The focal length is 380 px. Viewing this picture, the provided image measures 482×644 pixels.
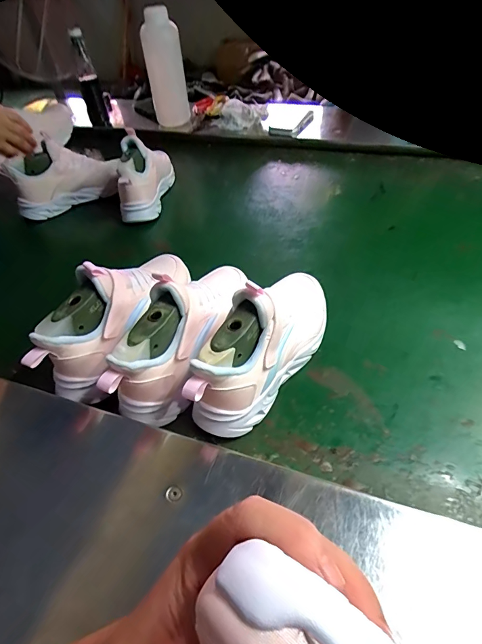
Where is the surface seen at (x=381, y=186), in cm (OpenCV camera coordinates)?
(28.0, -27.0, 77.2)

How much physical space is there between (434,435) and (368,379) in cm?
9.1

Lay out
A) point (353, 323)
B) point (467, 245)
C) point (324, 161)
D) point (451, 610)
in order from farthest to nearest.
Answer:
1. point (324, 161)
2. point (467, 245)
3. point (353, 323)
4. point (451, 610)

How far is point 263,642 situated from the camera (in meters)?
0.102

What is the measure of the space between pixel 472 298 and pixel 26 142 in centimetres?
82.8

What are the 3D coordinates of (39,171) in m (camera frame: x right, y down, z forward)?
(-0.393, -0.292, 0.746)

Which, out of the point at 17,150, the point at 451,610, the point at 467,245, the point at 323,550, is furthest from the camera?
the point at 17,150

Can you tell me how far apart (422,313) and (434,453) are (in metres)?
0.203

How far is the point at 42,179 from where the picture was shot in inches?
29.59

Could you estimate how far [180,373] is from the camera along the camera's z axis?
0.426 m

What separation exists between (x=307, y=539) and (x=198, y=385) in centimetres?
23.4

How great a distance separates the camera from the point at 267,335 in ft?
1.345

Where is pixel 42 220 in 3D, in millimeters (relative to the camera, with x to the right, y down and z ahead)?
(-407, -207, 782)

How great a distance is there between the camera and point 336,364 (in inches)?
19.20

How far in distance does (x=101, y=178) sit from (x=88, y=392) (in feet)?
1.857

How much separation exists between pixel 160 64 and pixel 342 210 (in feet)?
1.831

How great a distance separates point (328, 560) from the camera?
13.4cm

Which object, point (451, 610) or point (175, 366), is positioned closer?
point (451, 610)

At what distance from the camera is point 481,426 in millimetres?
419

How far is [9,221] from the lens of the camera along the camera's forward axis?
1.014 metres

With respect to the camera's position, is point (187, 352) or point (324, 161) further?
point (324, 161)

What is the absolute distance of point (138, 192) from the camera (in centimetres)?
72.0

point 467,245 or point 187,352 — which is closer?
point 187,352
